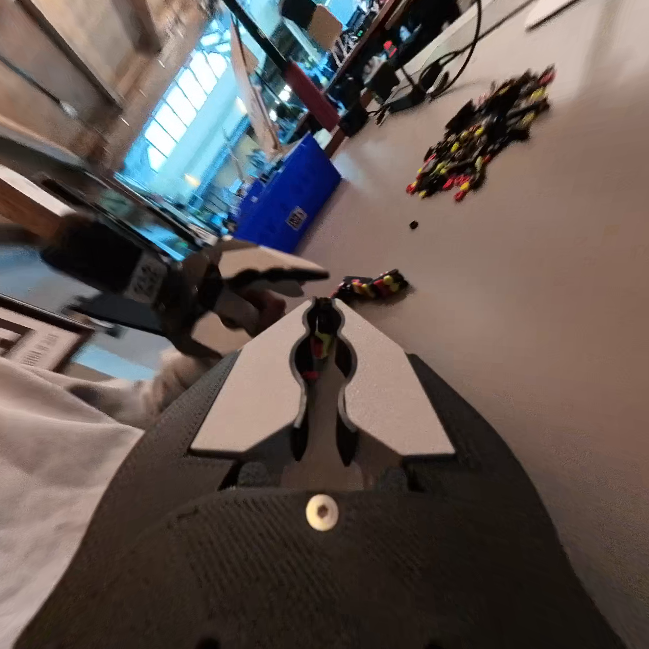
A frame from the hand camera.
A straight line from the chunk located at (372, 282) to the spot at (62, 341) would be 28 inches long.
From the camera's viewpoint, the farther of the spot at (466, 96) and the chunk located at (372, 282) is the spot at (466, 96).
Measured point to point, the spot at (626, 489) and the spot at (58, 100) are 235 inches apart.
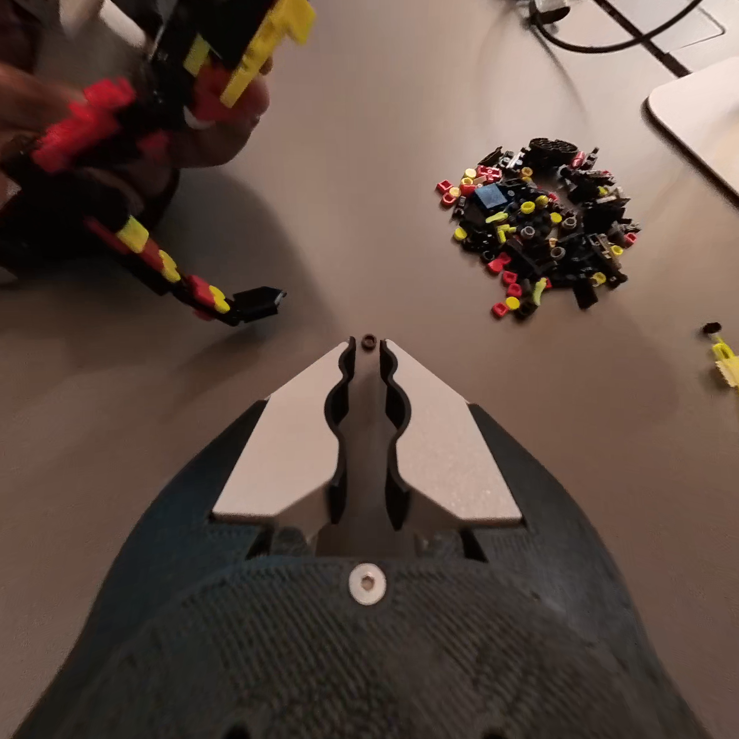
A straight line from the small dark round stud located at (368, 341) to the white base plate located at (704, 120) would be 13 inches long.
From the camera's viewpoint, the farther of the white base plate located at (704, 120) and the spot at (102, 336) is the white base plate located at (704, 120).
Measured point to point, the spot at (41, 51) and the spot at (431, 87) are 9 inches apart.
